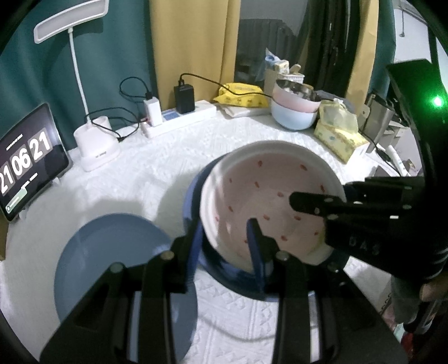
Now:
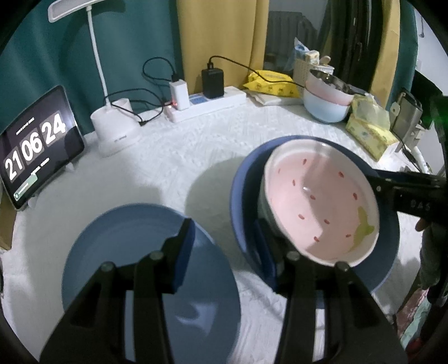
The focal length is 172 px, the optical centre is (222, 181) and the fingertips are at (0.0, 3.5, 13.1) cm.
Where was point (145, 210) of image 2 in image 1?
[122, 219]
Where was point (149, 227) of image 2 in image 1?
[125, 233]
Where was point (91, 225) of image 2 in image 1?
[77, 234]
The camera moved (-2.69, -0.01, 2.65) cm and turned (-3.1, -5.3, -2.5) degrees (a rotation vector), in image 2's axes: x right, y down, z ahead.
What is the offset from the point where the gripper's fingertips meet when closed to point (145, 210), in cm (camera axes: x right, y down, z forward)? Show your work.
Same point in image 1: (122, 219)
Lens distortion: too large to triangulate
Depth ≈ 16.3 cm
Right of the camera ≈ -8.0 cm
Down from the camera ≈ 3.0 cm
Offset = (right, down, depth) − fingertips = (-8.0, 3.0, 16.3) − (0.0, 3.5, 13.1) = (-8.0, -0.5, 3.2) cm
Is that point where the fingertips would close? no
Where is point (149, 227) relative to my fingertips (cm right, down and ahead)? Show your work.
Same point in image 1: (125, 233)
Lens distortion: too large to triangulate
Depth ≈ 16.5 cm
Right of the camera ≈ -7.8 cm
Down from the camera ≈ 4.9 cm
Offset = (right, down, depth) − fingertips = (-7.8, 4.9, 16.5) − (0.0, 3.5, 13.1) = (-7.8, 1.4, 3.4) cm
Is that point where the fingertips would close? no
